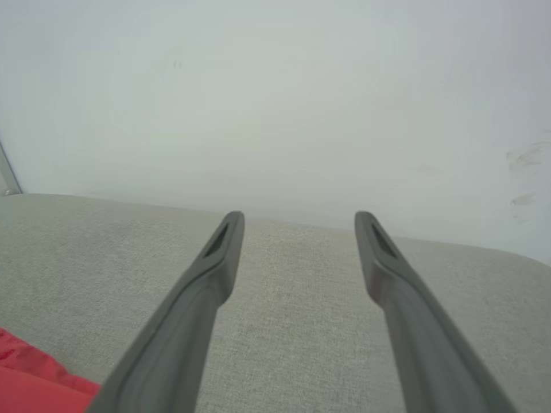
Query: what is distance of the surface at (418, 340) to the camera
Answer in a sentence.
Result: That's 62 mm.
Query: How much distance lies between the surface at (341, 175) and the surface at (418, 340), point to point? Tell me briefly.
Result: 588 mm or so.
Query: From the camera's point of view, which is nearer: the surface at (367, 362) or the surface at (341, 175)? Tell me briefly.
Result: Looks like the surface at (367, 362).
